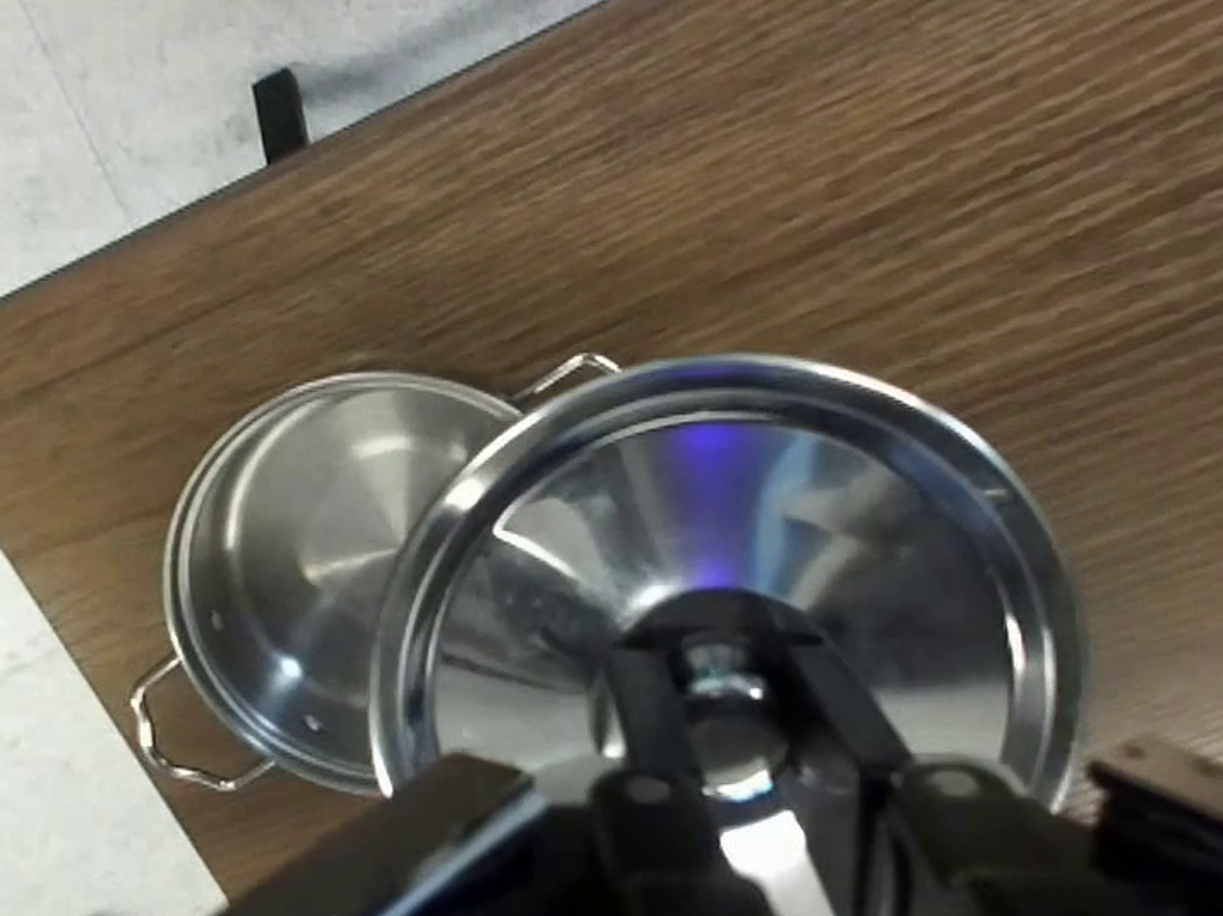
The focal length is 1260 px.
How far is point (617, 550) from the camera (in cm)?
17.6
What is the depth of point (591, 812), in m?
0.126
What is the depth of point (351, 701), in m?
0.303
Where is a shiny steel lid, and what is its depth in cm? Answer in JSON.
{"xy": [725, 473], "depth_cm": 17.3}
